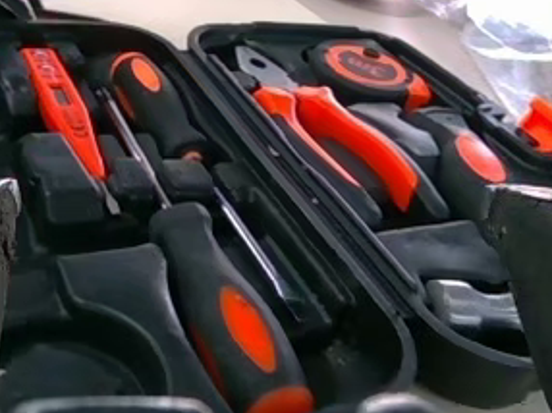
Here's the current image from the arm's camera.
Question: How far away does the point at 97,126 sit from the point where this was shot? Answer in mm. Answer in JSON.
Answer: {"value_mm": 318}

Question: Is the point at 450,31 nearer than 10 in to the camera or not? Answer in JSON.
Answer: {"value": false}

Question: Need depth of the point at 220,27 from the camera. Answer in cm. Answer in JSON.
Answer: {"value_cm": 39.8}

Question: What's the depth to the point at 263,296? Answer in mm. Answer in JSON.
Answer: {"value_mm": 252}

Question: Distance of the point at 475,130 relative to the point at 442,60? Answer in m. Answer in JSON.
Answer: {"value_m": 0.134}

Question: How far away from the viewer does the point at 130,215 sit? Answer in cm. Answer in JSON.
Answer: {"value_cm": 26.8}

